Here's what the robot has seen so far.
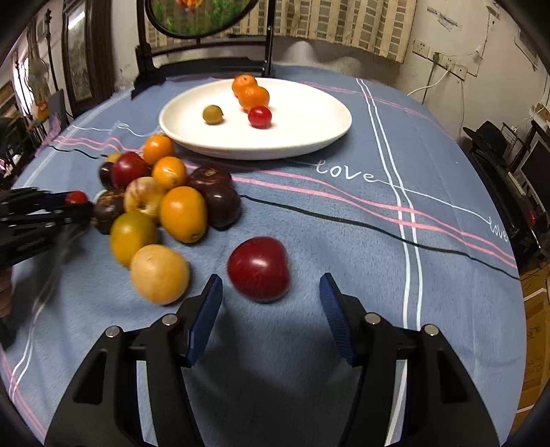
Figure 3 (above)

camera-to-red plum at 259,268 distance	11.1 cm
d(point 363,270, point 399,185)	11.5 cm
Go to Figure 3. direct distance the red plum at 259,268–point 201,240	6.4 cm
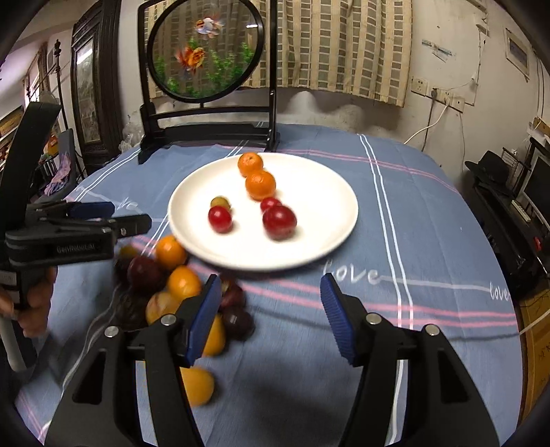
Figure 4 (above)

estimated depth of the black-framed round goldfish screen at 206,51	32.9 cm
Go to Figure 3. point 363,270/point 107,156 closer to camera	point 363,270
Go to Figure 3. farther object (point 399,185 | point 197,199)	point 399,185
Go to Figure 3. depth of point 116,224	12.3 cm
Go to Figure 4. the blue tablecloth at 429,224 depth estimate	25.9 cm
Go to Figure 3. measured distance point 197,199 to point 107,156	19.8 cm
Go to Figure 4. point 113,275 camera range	20.4 cm
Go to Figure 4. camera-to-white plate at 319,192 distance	31.6 cm
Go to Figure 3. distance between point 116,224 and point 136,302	5.8 cm
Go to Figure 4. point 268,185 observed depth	29.0 cm
